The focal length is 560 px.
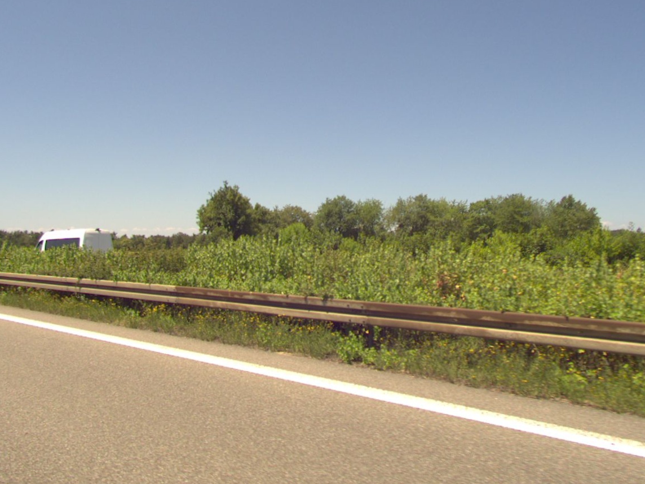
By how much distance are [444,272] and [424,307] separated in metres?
1.25

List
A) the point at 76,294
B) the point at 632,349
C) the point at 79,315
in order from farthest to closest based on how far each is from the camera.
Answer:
the point at 76,294, the point at 79,315, the point at 632,349

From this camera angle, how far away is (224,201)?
64653 millimetres

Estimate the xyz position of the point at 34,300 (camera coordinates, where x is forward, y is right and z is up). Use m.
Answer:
(12.80, -6.72, -1.33)

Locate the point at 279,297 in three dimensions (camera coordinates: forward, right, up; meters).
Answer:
(8.12, -0.63, -0.77)

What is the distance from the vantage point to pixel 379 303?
7.11 m

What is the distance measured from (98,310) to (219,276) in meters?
2.51

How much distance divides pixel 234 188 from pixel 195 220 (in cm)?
882

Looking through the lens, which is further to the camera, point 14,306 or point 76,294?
point 14,306

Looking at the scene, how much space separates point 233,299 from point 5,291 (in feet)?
32.8

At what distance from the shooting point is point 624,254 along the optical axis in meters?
30.9

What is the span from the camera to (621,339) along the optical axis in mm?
5442

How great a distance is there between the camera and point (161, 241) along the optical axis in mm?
12509

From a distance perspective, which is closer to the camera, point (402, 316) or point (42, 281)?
point (402, 316)

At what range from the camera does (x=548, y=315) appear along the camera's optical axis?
581 cm

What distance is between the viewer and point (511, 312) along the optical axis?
19.9 feet

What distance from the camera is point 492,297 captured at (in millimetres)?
6712

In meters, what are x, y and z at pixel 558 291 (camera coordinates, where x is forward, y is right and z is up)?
(6.35, 2.60, -0.54)

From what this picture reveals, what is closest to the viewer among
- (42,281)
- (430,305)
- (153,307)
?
(430,305)

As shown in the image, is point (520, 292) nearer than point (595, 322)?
No

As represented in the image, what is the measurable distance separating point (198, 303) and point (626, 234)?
29.3 meters

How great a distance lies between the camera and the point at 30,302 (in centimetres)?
1272

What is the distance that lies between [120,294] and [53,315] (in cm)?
197
